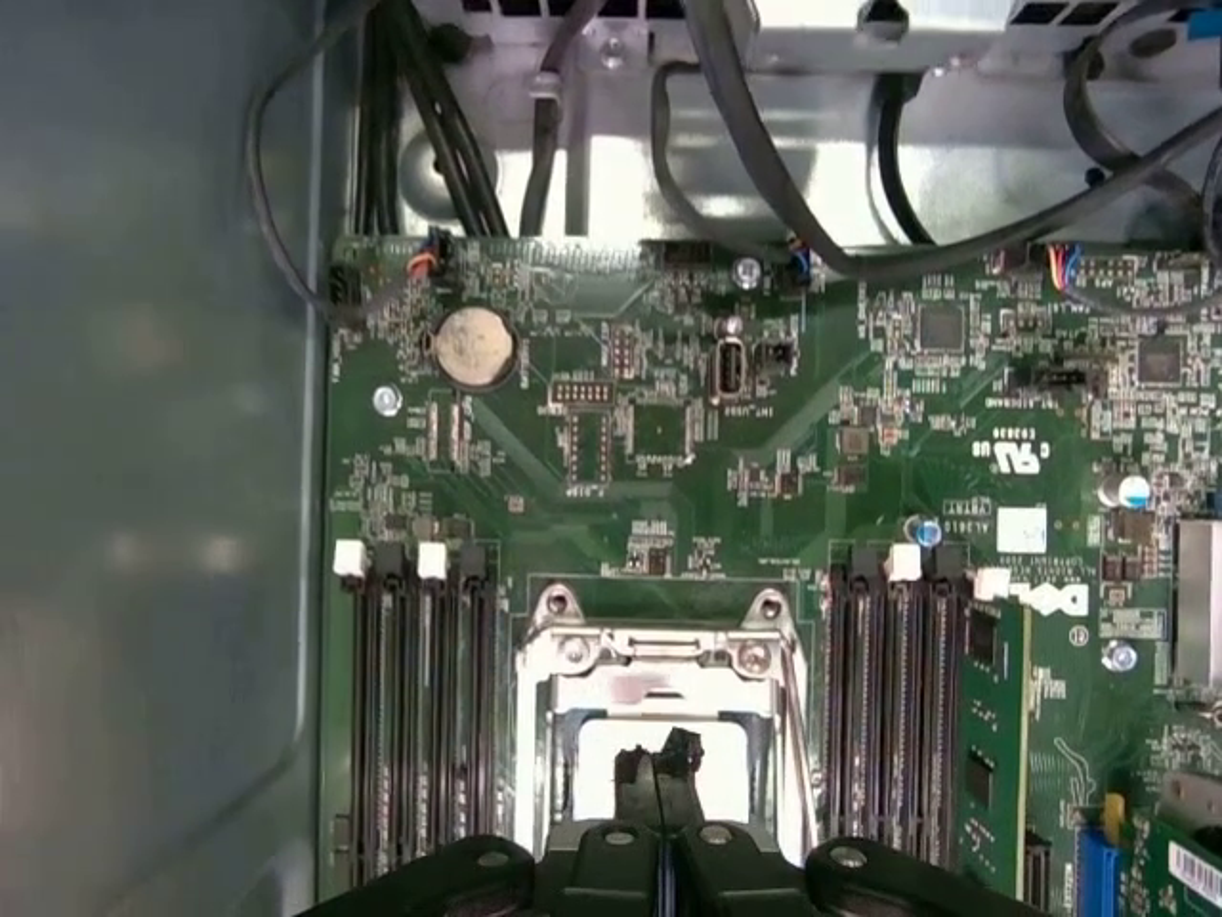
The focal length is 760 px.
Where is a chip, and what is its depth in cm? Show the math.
Pixel: (1159, 354)
Edges: (1159, 335), (1159, 383)
Span in pixels = 383 − 335 = 48 px
Actual span ≈ 1.3 cm
Distance = focal length × actual span / span in pixels = 760 × 1.3 / 48 = 20.6 cm
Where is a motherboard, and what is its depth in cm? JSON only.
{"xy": [884, 539], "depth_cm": 20.1}
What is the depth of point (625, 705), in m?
0.194
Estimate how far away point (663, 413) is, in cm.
20.2
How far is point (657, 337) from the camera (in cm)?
20.2
